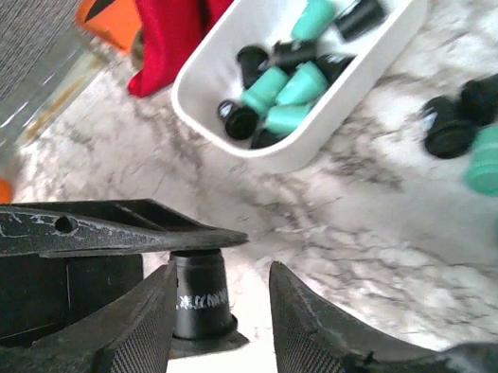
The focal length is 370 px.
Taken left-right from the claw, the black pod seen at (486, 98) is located 19.0 cm right.
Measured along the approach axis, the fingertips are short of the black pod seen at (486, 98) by 15.9 cm.
